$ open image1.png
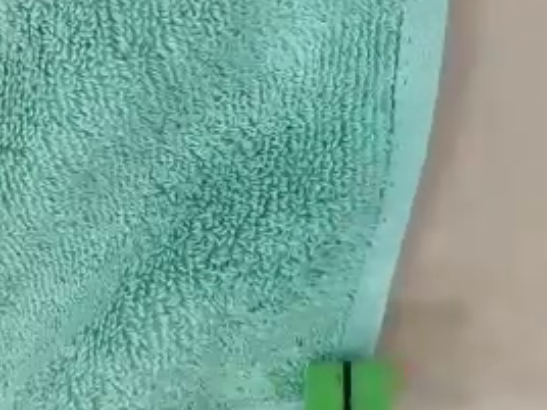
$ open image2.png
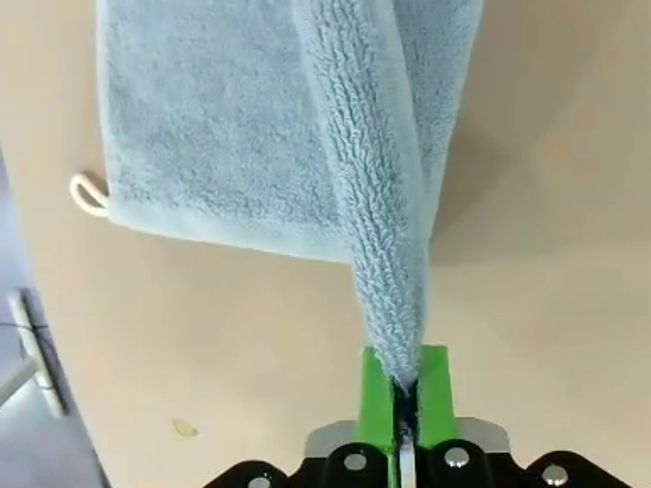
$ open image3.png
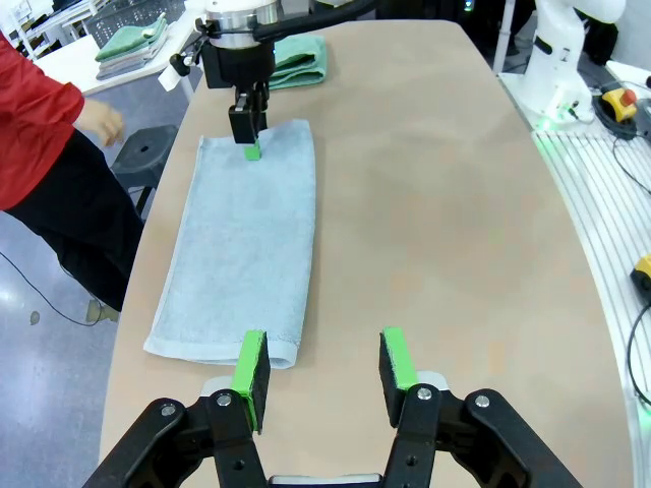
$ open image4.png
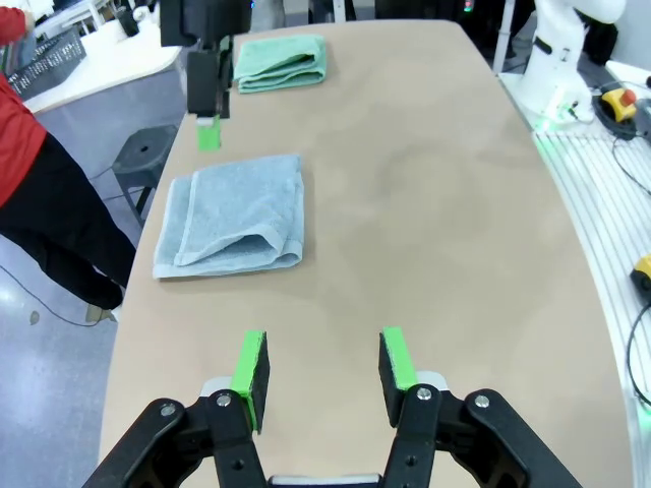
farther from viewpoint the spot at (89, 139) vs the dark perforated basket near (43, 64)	spot at (89, 139)
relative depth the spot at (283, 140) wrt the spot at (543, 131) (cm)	-15.8
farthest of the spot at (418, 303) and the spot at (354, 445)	spot at (418, 303)
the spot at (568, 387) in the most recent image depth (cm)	31.4
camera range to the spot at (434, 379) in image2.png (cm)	13.3
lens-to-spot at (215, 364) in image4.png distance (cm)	37.3
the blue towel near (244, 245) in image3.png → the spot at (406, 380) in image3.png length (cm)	36.6
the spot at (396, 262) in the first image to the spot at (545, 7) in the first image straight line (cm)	5.8
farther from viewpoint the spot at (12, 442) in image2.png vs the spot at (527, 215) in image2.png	spot at (12, 442) in image2.png
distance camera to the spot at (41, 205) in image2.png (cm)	35.8
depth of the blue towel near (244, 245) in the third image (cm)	45.1
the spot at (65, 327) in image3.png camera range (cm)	141.3
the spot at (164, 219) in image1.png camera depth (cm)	14.9
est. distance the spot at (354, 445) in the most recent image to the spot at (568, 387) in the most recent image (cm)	23.4
